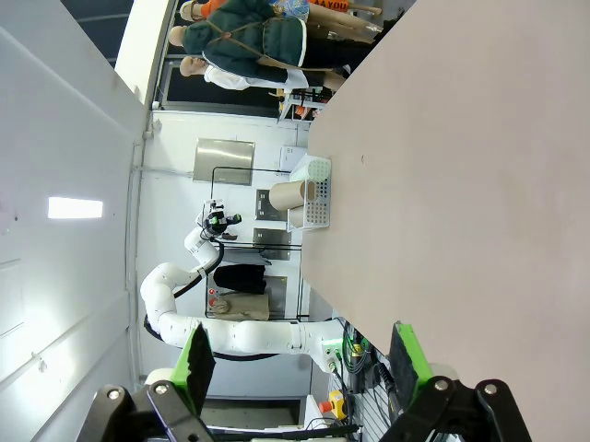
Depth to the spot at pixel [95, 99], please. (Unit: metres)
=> Looks like 2.414 m.
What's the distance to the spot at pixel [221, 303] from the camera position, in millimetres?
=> Maybe 3990 mm.
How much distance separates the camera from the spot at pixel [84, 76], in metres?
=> It's roughly 2.139 m from the lens.
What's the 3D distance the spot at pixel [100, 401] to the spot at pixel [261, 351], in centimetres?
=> 98.3 cm
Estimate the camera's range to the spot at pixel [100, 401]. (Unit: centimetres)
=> The spot at pixel [100, 401] sits about 8.3 cm away.
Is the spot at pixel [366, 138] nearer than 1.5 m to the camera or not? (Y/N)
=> Y
